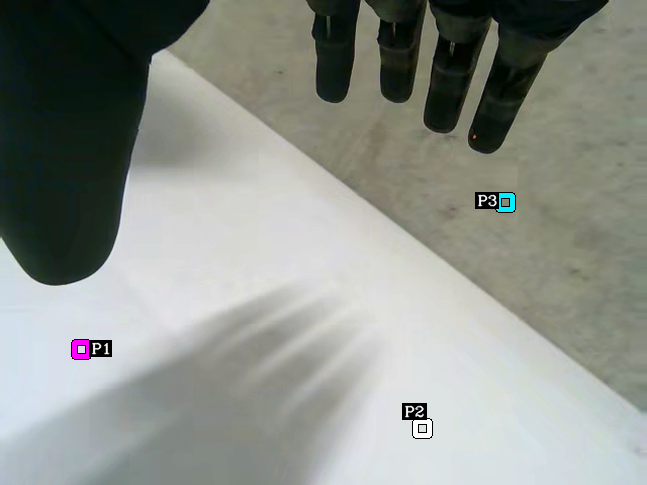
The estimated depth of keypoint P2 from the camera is 370 millimetres.
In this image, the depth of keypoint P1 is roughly 291 millimetres.
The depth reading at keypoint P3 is 625 millimetres.
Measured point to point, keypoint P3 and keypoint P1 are 592 millimetres apart.
